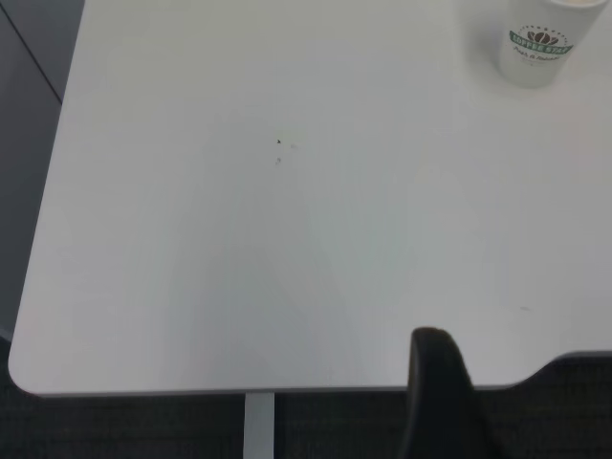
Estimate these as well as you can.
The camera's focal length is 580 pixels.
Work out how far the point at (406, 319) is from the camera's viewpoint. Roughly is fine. In camera coordinates, the point at (406, 319) has a depth of 495 millimeters.
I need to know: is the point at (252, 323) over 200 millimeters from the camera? yes
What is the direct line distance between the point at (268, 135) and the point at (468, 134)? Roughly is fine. From the point at (268, 135) to the point at (468, 134) it is 195 millimeters.
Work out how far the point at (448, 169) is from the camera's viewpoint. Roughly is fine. In this image, the depth of the point at (448, 169) is roughly 556 millimeters.
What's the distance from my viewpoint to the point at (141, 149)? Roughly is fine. The range from the camera to the point at (141, 149) is 578 millimeters.
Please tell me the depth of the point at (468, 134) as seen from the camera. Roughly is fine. Relative to the camera, the point at (468, 134) sits at a depth of 572 millimeters.
